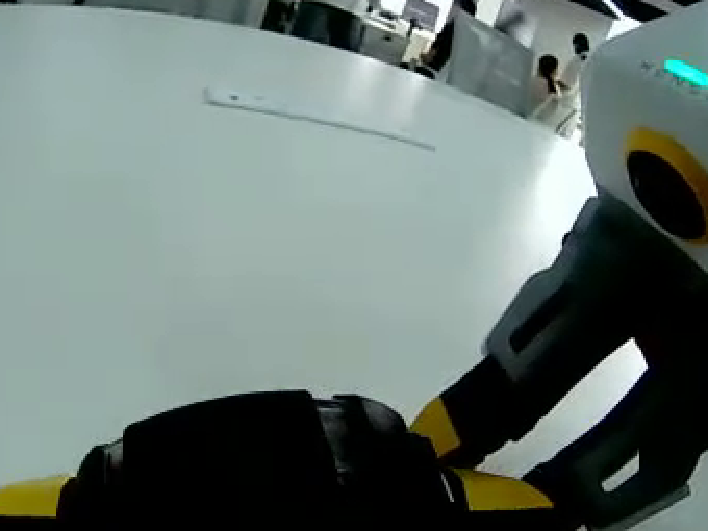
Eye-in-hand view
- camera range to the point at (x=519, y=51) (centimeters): 155.1
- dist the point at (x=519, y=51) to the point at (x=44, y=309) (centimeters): 183.7
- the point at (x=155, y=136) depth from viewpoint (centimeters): 32.3
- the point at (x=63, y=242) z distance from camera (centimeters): 19.7
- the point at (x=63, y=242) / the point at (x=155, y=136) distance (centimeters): 15.7
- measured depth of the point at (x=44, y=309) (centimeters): 16.2
